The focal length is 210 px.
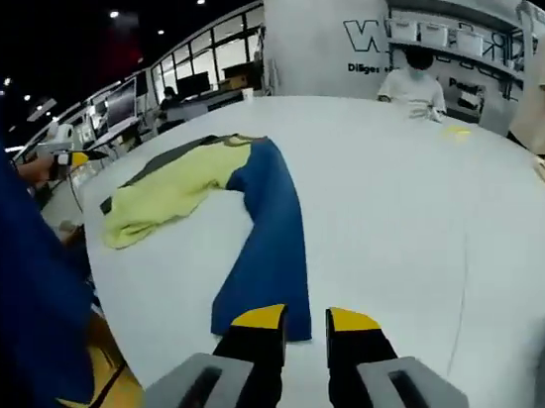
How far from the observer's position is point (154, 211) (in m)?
0.32

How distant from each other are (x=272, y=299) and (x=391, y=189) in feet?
0.77

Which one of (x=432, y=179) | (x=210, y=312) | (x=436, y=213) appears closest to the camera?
(x=210, y=312)

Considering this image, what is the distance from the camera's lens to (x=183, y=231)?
0.28m

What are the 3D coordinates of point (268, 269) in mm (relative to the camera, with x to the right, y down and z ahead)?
(-5, 64, 198)

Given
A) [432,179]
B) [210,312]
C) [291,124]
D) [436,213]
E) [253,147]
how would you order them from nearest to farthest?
1. [210,312]
2. [436,213]
3. [432,179]
4. [253,147]
5. [291,124]

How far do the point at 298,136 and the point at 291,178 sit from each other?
0.779 feet

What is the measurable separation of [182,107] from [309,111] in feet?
8.54

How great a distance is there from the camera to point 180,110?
269.1cm

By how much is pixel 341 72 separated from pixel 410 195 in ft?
9.07

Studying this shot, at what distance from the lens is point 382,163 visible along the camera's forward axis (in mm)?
348

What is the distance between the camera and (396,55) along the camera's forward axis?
1.69m

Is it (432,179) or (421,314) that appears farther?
(432,179)

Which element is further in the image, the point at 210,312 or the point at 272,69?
the point at 272,69

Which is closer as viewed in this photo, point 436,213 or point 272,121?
point 436,213

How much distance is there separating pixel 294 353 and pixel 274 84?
3.13m

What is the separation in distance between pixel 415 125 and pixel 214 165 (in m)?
0.63

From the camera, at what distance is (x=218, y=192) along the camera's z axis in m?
0.35

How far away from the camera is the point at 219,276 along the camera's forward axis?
208mm

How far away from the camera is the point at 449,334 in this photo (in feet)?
0.34

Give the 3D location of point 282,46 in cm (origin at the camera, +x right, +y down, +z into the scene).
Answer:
(5.9, -224.2, 235.7)

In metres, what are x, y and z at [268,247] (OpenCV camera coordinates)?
(-0.005, 0.045, 0.218)

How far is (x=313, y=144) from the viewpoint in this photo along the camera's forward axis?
0.46 meters
